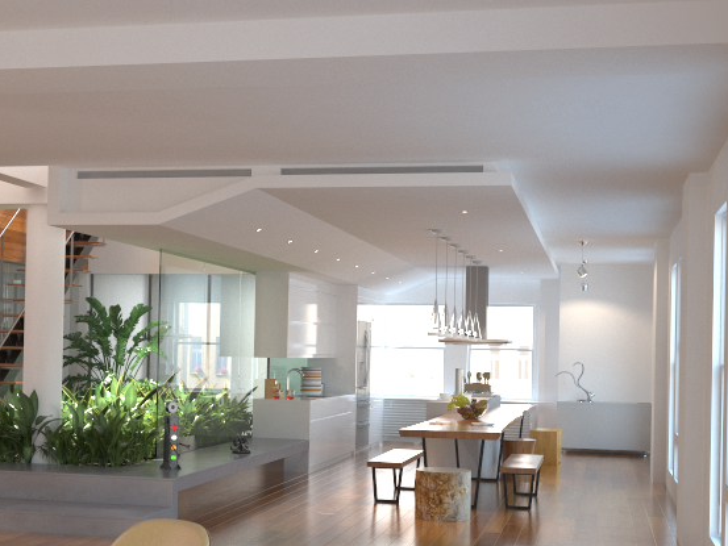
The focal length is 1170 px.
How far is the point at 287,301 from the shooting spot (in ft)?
43.4

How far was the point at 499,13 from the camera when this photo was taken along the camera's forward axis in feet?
16.1

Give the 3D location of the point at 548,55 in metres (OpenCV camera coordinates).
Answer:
(0.77, -0.90, 4.95)

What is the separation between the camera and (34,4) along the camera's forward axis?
16.1 feet

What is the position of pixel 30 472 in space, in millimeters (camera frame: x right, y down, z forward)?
(-2629, 1578, 9074)

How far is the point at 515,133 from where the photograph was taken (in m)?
7.10

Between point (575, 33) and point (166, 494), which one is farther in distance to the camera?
point (166, 494)

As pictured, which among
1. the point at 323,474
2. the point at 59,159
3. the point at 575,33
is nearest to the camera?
the point at 575,33

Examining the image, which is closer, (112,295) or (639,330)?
(112,295)

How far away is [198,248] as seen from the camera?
1038cm

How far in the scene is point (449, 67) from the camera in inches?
204

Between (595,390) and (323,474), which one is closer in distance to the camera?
(323,474)

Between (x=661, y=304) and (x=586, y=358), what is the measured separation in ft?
13.3

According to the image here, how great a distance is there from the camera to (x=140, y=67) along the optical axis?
5265 millimetres

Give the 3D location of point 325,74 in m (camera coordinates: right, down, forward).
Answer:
(-0.17, -0.90, 5.34)

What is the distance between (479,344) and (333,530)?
648cm

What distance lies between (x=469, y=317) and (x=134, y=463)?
5.13 meters

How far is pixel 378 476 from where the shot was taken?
12764 mm

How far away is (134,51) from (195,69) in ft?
0.90

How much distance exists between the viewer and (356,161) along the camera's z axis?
8.21m

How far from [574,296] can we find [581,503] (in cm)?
654

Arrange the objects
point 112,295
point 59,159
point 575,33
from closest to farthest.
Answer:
point 575,33 < point 59,159 < point 112,295

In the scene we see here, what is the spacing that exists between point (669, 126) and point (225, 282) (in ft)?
21.1
